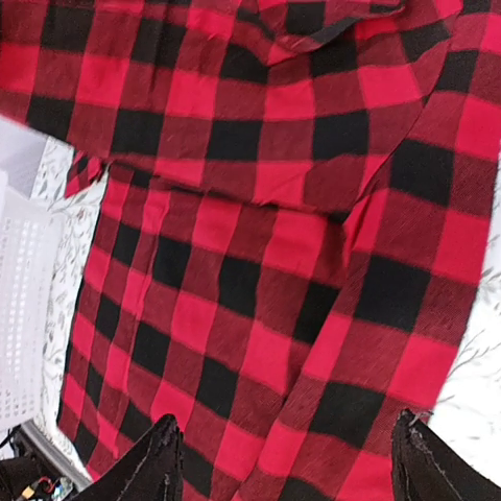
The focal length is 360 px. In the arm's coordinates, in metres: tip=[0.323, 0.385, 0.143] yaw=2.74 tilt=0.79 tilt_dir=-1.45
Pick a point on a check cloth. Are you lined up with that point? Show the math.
Check cloth: at (299, 150)
Going straight down, the gripper lands at: (374, 376)
Offset right in the image ≈ -0.041 m
Offset up in the image ≈ 0.150 m
Image right, in the arm's axes = (cos(yaw), sin(yaw)) = (cos(2.74), sin(2.74)) = (-0.920, 0.391)
Image up, in the arm's axes = (-sin(yaw), cos(yaw)) = (-0.391, -0.920)
Move = offset right * image right + offset up * image up = -0.041 * (-0.920, 0.391) + 0.150 * (-0.391, -0.920) = (-0.021, -0.154) m
Goal = tip + move = (0.323, 0.385) + (-0.021, -0.154) = (0.302, 0.231) m
Length of the move = sqrt((-0.021)^2 + (-0.154)^2) = 0.155 m
Lined up (within 0.02 m)? 0.155 >= 0.02, so no
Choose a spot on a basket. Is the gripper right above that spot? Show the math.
Basket: at (6, 242)
Going straight down, the gripper lands at: (374, 376)
Offset right in the image ≈ -0.362 m
Offset up in the image ≈ 0.115 m
Image right, in the arm's axes = (cos(yaw), sin(yaw)) = (cos(2.74), sin(2.74)) = (-0.920, 0.391)
Image up, in the arm's axes = (-sin(yaw), cos(yaw)) = (-0.391, -0.920)
Move = offset right * image right + offset up * image up = -0.362 * (-0.920, 0.391) + 0.115 * (-0.391, -0.920) = (0.288, -0.247) m
Goal = tip + move = (0.323, 0.385) + (0.288, -0.247) = (0.611, 0.138) m
Length of the move = sqrt(0.288^2 + (-0.247)^2) = 0.379 m
Lined up (within 0.02 m)? 0.379 >= 0.02, so no
